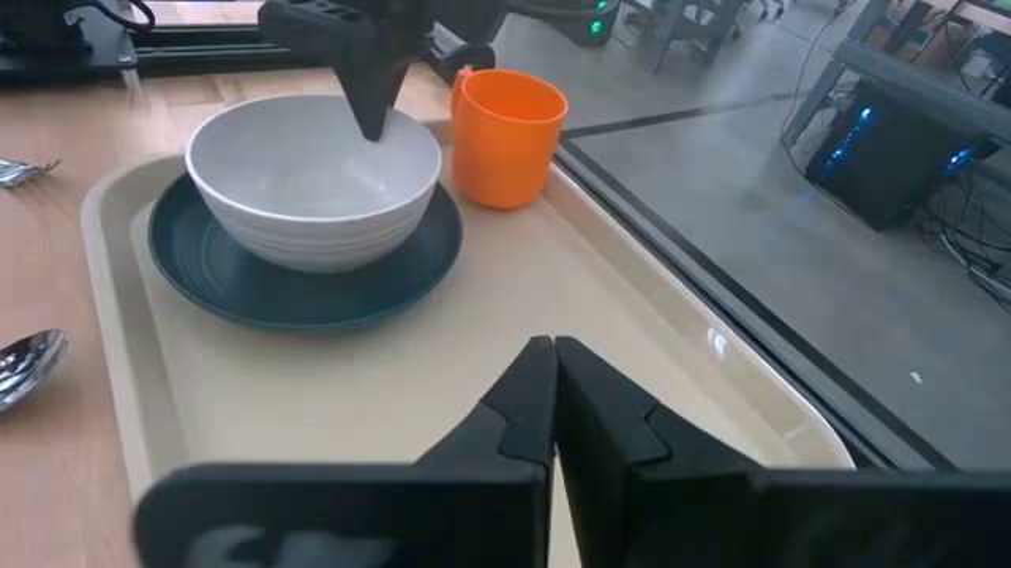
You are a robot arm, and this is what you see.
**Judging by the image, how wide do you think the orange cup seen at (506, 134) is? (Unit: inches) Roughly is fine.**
3

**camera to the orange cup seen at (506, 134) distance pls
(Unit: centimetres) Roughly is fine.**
39

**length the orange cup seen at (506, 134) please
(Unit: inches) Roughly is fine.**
5

